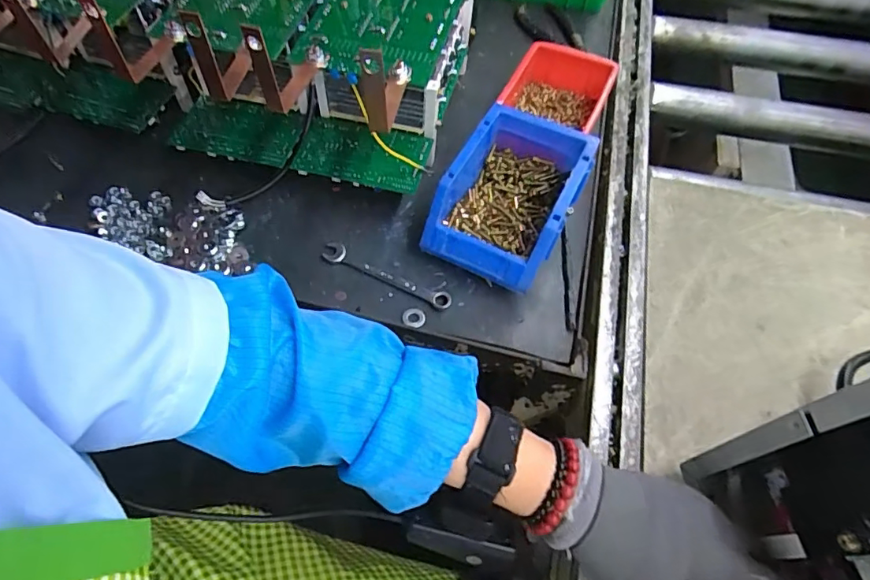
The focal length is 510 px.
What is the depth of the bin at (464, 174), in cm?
47.6
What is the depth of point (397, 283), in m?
0.47
